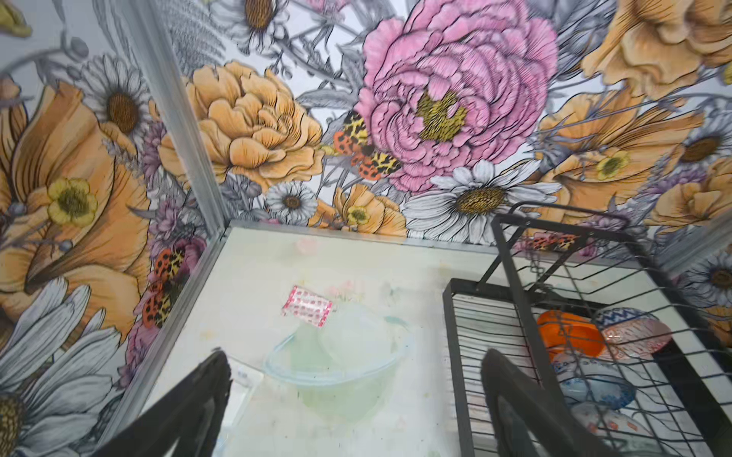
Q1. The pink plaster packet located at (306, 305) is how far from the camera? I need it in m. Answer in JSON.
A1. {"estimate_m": 0.523}

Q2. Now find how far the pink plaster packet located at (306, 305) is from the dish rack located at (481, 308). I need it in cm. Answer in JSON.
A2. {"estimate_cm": 37.0}

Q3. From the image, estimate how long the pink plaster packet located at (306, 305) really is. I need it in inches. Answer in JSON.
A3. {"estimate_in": 3.5}

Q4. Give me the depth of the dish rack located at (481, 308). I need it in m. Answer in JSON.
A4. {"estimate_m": 0.546}

